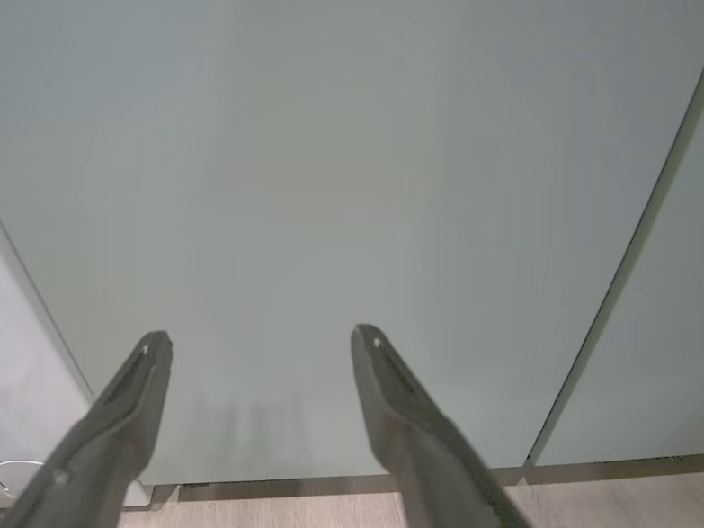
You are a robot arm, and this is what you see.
Which of point x=127, y=415 and point x=425, y=325 is at the greater distance from the camera?
Point x=425, y=325 is further away.
how far away is point x=654, y=410 from the camera in this shot
Roughly 48 centimeters.
Depth reading at point x=352, y=294?
Close to 32 centimeters.
Distance between point x=352, y=294 and point x=127, y=415 please
Approximately 25 centimeters.
What's the range from the camera to point x=261, y=403?
38 centimeters.
i need the depth for point x=682, y=272
Somewhere near 37 centimeters.
how about point x=247, y=353, is it farther than 10 centimeters from the camera
Yep
Calculate the distance from point x=247, y=353 to point x=682, y=272.
About 33 centimeters.
